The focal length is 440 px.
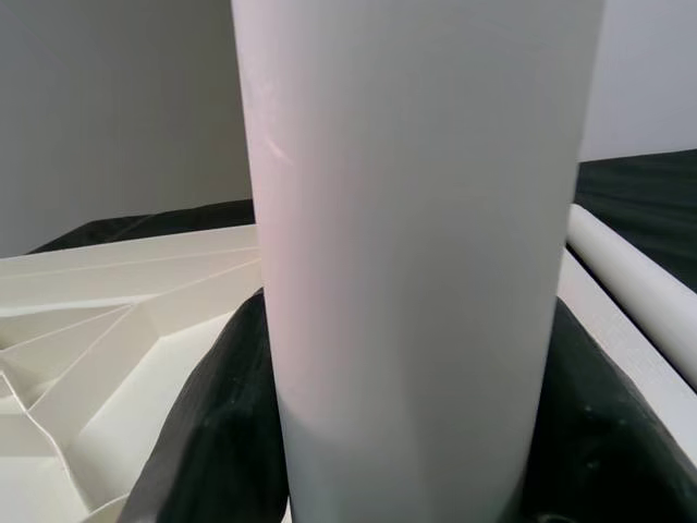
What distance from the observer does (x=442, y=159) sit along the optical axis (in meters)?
0.053

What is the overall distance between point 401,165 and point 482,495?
0.149 feet

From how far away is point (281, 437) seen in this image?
0.215 ft

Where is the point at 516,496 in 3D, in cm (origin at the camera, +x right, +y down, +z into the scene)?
(2.4, 3.4, 6.2)

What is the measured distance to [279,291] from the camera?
59 millimetres

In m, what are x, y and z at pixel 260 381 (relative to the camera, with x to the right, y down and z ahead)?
(-0.012, 0.017, 0.061)

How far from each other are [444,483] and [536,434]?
14 mm

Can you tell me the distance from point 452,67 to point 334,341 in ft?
0.117

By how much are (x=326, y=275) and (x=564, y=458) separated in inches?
1.54

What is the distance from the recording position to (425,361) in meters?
0.054

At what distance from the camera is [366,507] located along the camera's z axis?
60mm

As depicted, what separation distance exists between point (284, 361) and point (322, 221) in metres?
0.020

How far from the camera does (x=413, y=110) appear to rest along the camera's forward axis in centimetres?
5.2

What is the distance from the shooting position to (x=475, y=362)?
0.179 ft

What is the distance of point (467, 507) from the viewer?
6.0 centimetres

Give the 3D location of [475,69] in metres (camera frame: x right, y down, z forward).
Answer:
(0.015, -0.022, 0.052)

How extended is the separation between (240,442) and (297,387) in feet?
0.035

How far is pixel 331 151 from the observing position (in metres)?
0.055
